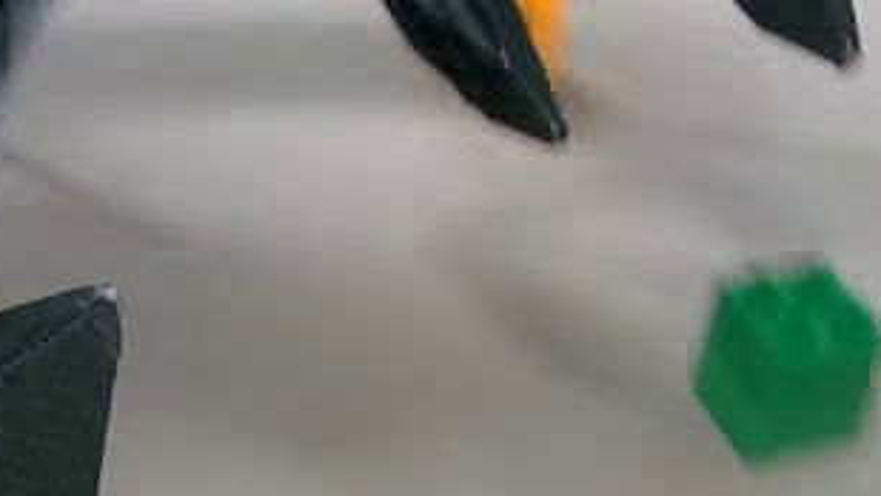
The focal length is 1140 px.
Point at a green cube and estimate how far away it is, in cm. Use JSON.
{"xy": [785, 377], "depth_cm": 25.3}
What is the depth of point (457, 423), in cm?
27.4
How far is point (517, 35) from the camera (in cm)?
24.4
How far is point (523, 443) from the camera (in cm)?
27.0
